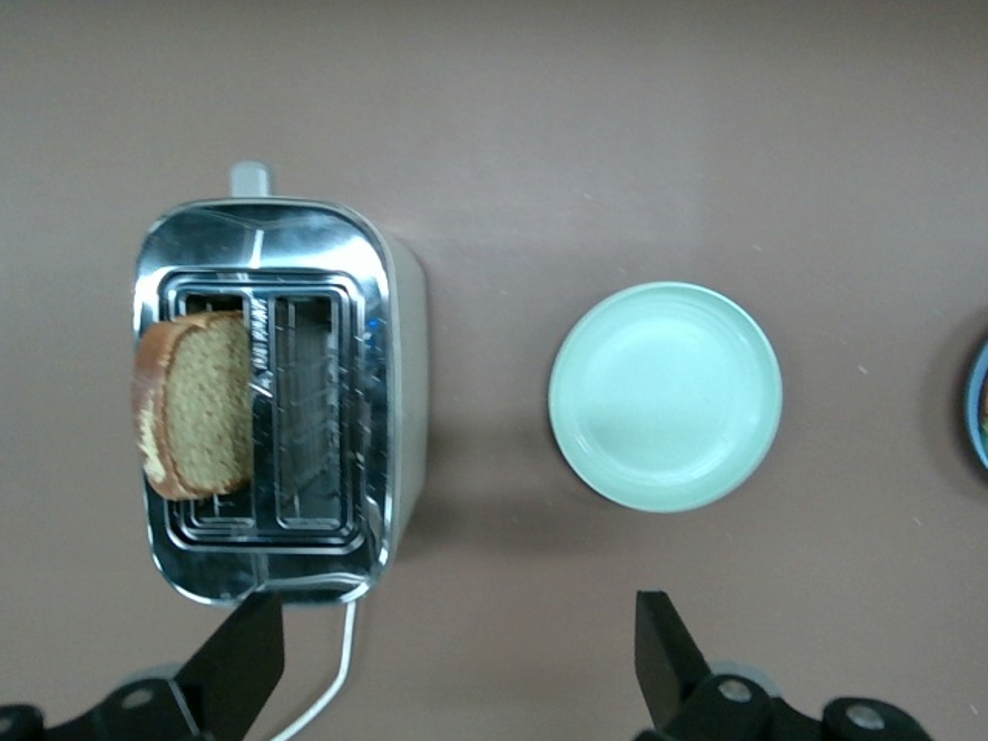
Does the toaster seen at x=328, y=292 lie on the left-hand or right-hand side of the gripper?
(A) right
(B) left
(B) left
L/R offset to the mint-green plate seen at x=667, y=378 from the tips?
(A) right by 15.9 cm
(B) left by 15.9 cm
(A) right by 15.9 cm
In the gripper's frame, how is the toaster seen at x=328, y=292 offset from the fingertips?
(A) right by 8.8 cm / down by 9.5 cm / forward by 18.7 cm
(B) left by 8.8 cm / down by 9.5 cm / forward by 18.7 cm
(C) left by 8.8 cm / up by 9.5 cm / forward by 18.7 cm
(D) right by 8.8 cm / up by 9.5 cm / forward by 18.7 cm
(C) left by 8.8 cm / up by 9.5 cm / forward by 18.7 cm
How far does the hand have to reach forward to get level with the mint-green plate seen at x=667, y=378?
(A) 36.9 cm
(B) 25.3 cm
(A) 36.9 cm
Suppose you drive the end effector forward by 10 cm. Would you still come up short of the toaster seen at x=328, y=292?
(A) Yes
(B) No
(A) Yes
